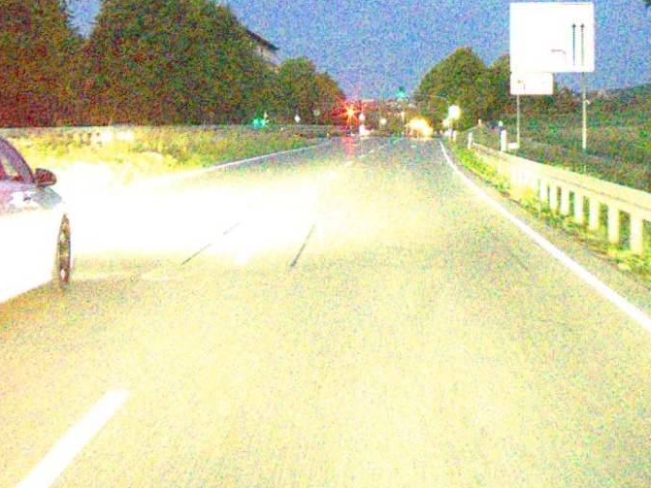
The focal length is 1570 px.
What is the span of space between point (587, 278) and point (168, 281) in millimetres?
3949

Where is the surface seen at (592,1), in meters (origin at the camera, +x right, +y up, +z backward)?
(8.53, 7.38, -49.39)

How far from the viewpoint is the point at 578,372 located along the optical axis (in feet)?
31.2

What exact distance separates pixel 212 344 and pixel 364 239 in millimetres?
9135

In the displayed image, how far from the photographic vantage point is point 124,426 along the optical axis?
307 inches

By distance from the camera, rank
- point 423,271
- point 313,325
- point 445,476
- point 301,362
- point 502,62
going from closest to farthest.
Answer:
point 445,476
point 301,362
point 313,325
point 423,271
point 502,62

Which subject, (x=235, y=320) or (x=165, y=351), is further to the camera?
(x=235, y=320)

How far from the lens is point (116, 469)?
689cm

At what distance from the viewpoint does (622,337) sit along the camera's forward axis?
11.1m

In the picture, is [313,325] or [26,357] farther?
[313,325]

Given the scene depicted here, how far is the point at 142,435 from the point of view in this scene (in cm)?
763

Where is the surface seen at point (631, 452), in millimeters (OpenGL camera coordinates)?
(1404, -911, -7223)

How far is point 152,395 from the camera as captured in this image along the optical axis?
8.60 meters

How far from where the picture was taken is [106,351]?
403 inches

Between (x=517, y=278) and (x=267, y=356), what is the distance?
207 inches

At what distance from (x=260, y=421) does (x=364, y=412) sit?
604 millimetres

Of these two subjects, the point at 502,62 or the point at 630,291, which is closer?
the point at 630,291

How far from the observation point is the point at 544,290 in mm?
14034

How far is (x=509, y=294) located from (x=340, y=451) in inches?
260

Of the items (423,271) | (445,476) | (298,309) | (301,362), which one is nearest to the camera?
(445,476)

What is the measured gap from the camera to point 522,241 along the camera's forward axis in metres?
19.5

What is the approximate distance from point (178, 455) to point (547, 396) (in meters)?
2.37

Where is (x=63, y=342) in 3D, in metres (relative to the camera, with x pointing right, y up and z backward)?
(-1.72, -0.62, -10.51)
